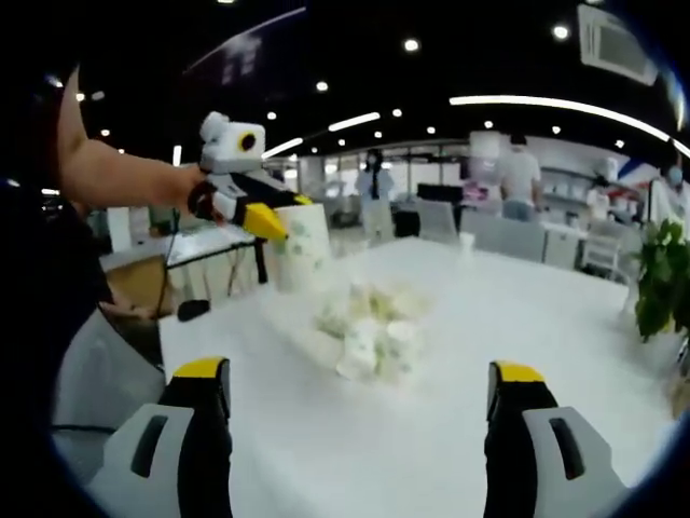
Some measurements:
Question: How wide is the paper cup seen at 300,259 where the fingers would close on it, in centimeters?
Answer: 5.9 centimeters.

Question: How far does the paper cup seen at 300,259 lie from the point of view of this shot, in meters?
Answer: 0.209 meters.

